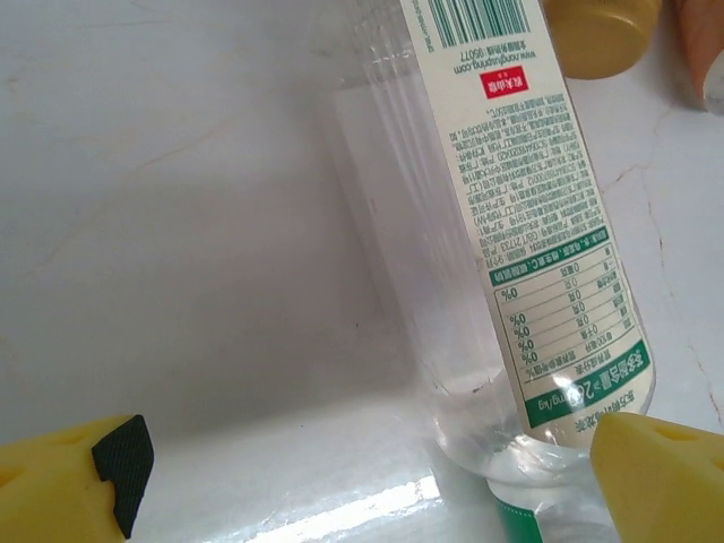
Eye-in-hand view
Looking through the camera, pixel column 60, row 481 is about 7 cm away.
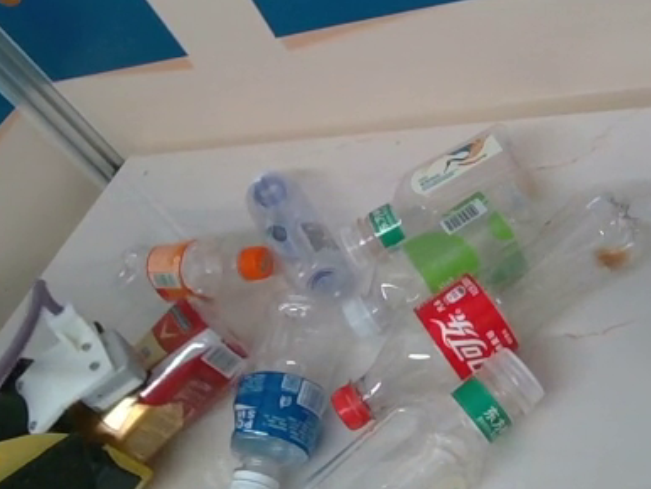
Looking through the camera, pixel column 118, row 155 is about 97 cm away.
